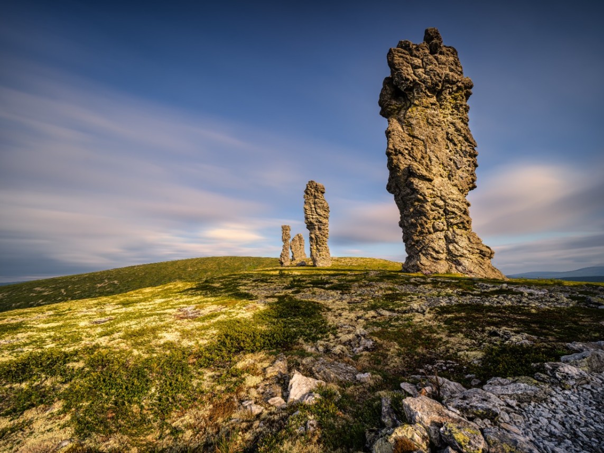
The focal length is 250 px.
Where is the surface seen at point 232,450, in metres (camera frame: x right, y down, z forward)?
(-2.02, 6.46, 7.06)

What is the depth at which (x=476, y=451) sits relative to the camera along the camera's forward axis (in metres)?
5.41

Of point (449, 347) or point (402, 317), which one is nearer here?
point (449, 347)

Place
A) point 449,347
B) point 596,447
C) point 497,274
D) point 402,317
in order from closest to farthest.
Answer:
1. point 596,447
2. point 449,347
3. point 402,317
4. point 497,274

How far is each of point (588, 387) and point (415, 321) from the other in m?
9.58

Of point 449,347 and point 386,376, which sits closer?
point 386,376

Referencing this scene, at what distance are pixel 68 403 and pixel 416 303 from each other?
2252 cm

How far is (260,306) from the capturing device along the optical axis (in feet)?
76.4

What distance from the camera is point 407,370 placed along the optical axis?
1087 centimetres

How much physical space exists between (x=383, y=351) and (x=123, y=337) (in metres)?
16.0

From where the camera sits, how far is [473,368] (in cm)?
1035

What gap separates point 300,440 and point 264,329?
1052 cm

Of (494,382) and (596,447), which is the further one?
(494,382)

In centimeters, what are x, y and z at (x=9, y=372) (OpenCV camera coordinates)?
(-1354, 681, 1127)

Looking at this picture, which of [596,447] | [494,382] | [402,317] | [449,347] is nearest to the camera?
[596,447]

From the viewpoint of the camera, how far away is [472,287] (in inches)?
1119

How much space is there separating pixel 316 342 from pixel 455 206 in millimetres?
42479

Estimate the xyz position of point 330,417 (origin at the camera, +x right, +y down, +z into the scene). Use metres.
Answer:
(0.90, 6.09, 7.80)

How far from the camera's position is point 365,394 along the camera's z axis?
9.02 meters

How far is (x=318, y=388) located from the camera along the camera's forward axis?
373 inches

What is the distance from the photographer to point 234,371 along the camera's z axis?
1150cm

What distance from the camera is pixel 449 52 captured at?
5113 cm

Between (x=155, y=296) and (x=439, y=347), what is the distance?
34.4 m
